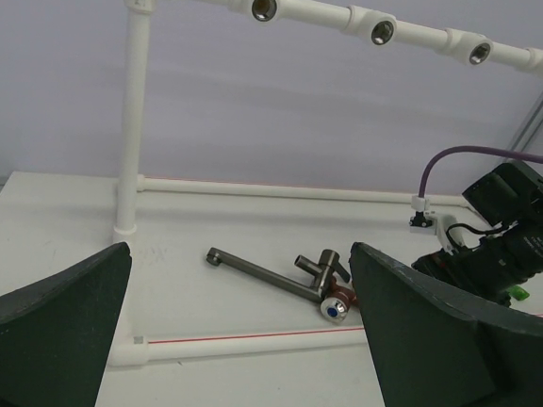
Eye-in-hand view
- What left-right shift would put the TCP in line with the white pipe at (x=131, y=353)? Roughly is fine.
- left 13 cm
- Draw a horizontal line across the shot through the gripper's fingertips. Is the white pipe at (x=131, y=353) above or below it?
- below
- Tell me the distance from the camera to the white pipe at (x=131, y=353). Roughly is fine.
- 44 cm
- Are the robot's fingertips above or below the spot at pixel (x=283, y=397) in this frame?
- above
